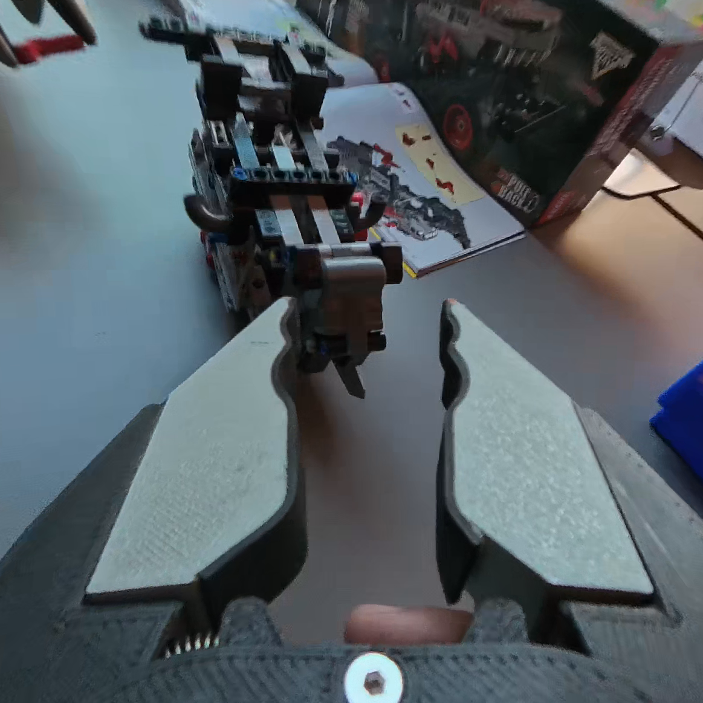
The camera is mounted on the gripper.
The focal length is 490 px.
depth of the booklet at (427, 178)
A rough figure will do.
38cm

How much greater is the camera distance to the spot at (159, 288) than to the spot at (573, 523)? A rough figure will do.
18cm

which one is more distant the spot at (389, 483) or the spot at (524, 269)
the spot at (524, 269)

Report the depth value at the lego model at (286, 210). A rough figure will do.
20cm

